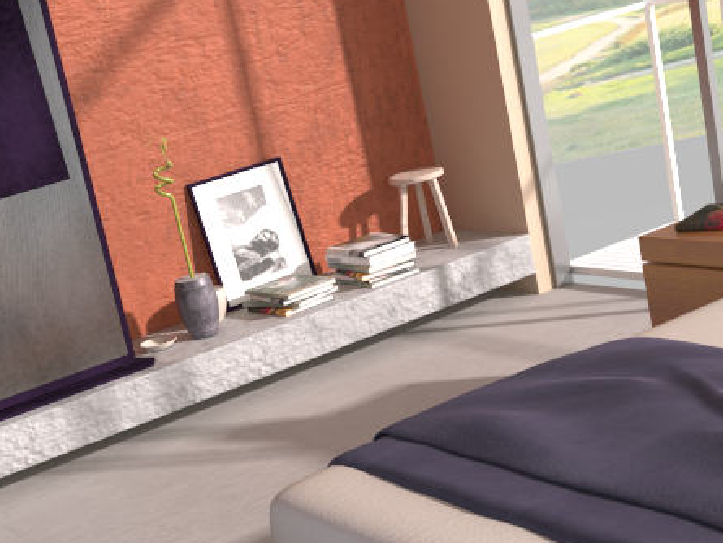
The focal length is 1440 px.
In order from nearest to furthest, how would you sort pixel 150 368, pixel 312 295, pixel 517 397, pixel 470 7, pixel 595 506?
1. pixel 595 506
2. pixel 517 397
3. pixel 150 368
4. pixel 312 295
5. pixel 470 7

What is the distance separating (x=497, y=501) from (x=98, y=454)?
10.0ft

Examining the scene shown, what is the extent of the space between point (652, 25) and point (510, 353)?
1.87 metres

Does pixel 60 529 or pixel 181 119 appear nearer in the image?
pixel 60 529

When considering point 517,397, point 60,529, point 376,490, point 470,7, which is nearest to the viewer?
point 376,490

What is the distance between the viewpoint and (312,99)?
634cm

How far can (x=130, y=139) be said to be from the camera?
5.88 metres

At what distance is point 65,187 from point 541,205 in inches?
84.2

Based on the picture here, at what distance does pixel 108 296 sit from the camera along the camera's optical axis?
5.35 m

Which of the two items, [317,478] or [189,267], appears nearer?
[317,478]

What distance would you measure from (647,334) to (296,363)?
2.38 meters

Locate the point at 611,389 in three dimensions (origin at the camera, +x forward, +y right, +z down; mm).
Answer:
(3074, 528, 251)

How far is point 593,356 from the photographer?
11.0 ft

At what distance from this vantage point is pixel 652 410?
114 inches

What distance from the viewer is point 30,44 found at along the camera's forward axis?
520 centimetres

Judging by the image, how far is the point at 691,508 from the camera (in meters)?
2.43

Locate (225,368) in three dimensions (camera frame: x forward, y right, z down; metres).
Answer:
(5.52, -0.53, 0.37)

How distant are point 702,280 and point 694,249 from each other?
10 centimetres

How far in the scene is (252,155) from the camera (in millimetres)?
6193

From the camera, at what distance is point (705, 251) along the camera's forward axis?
4324mm

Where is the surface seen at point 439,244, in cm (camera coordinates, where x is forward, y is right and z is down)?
(649, 34, -12)

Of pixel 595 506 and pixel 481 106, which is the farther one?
pixel 481 106

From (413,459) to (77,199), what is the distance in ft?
8.76
